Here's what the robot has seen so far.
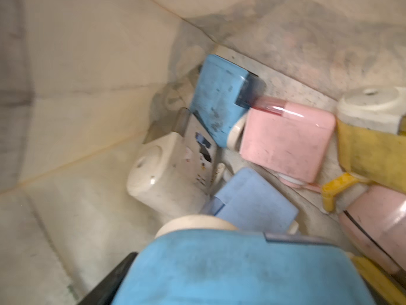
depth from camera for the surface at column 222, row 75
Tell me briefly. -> The surface at column 222, row 75 sits about 0.19 meters away.
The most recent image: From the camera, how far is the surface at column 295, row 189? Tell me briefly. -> I'd say 0.21 meters.
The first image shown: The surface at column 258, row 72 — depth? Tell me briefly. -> About 0.21 meters.
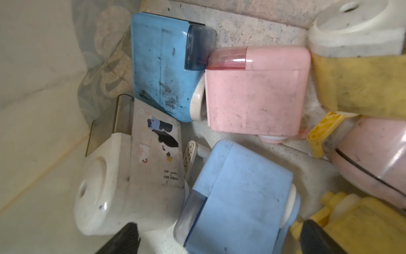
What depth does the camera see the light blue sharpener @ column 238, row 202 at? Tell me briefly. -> The camera is 0.12 meters from the light blue sharpener @ column 238, row 202.
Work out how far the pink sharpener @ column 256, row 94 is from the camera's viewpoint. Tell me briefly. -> Close to 0.14 meters.
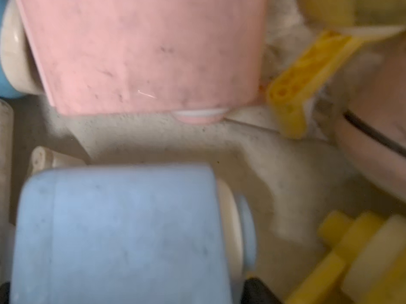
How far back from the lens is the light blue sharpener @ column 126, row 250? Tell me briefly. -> I'd say 0.08 meters.
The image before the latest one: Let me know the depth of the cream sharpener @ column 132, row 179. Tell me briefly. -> It's roughly 0.12 meters from the lens.
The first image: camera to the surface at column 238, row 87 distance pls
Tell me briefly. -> It's about 0.19 meters away.
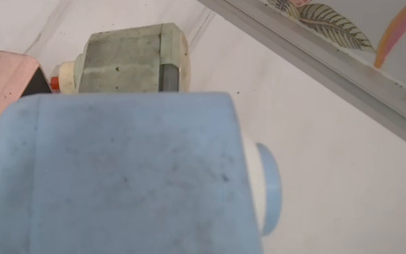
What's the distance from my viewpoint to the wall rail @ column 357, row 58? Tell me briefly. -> I'd estimate 0.33 meters.
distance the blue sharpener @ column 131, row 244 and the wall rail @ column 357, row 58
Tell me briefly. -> Somewhere around 0.31 meters.
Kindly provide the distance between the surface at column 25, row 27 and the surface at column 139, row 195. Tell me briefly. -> Approximately 0.29 meters.
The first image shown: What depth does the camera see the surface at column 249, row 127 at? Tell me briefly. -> About 0.19 meters from the camera.
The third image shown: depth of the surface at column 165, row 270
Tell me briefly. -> Roughly 0.08 meters.
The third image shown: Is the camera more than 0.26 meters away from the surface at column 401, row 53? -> No.
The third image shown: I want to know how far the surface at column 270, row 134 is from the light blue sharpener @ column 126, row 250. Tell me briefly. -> roughly 0.09 meters
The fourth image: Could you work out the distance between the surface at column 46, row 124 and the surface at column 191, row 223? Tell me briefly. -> About 0.04 meters, straight-line.
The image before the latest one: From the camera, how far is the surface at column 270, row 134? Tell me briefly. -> That's 0.15 meters.
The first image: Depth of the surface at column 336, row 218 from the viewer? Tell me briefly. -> I'd estimate 0.19 meters.
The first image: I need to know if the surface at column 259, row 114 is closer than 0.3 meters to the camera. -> Yes.
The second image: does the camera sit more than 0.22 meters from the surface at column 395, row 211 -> No.
